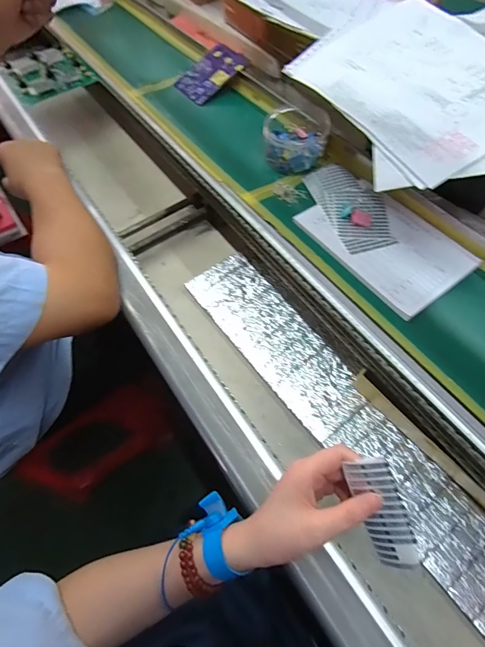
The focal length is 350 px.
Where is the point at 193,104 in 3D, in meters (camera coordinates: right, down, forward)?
(-0.092, -0.409, 0.659)

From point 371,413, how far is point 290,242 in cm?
25.6

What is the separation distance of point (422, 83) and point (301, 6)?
0.402m

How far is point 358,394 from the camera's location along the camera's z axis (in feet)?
1.591

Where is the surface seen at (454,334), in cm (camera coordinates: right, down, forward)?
(26.3, 1.4, 43.6)

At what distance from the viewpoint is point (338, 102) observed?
0.454 meters

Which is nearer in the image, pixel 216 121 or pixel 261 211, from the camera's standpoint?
pixel 261 211

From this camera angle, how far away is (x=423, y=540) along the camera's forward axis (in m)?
0.399

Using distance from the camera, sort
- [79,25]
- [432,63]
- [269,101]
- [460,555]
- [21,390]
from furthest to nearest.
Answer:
[79,25]
[269,101]
[21,390]
[432,63]
[460,555]

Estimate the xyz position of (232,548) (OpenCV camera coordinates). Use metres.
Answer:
(-0.008, 0.179, 0.280)

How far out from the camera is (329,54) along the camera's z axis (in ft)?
1.651

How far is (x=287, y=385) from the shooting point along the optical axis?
1.626ft

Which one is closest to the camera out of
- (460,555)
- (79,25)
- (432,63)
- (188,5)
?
(460,555)

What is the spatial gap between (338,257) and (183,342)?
0.753ft

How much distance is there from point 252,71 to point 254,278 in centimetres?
47.5

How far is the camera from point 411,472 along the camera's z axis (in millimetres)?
435

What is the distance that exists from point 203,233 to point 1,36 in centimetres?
39.8

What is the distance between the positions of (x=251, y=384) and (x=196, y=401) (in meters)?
0.134

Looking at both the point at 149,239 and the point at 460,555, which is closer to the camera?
the point at 460,555

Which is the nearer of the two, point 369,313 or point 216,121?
point 369,313

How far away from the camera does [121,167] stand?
0.771 meters

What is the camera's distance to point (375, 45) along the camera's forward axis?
0.481 m

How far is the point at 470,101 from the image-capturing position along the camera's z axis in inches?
16.22
